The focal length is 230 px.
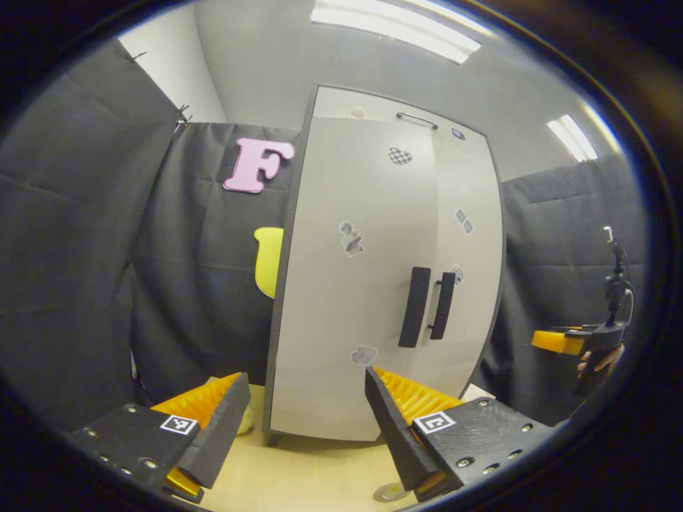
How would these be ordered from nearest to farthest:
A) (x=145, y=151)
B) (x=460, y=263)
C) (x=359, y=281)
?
(x=359, y=281), (x=460, y=263), (x=145, y=151)

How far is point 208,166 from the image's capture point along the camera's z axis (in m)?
0.804

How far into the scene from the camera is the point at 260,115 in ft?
6.135

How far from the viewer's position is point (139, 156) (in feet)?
1.829

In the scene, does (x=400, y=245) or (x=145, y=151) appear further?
(x=145, y=151)

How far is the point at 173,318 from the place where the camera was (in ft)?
2.180

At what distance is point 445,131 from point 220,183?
860 millimetres

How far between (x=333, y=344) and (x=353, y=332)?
43mm

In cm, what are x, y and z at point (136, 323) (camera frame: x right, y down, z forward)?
(-79.0, 30.7, 58.3)

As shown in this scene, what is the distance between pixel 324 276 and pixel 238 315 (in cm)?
58.0

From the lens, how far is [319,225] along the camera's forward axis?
37.5 centimetres

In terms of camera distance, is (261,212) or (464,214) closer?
(464,214)

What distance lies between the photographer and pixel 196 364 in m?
0.682

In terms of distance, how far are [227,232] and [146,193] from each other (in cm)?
41.9

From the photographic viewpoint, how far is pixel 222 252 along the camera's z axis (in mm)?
782

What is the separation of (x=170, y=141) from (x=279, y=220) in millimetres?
745

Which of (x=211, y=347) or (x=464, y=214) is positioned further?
(x=211, y=347)

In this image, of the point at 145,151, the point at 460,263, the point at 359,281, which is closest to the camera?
the point at 359,281

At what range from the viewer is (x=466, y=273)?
17.12 inches

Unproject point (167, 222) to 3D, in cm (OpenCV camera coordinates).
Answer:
(-67.8, -16.0, 69.8)

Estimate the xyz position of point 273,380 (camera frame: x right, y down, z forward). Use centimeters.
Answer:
(-11.7, 26.6, 35.5)

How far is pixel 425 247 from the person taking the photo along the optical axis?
16.04 inches

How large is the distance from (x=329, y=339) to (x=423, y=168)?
419mm
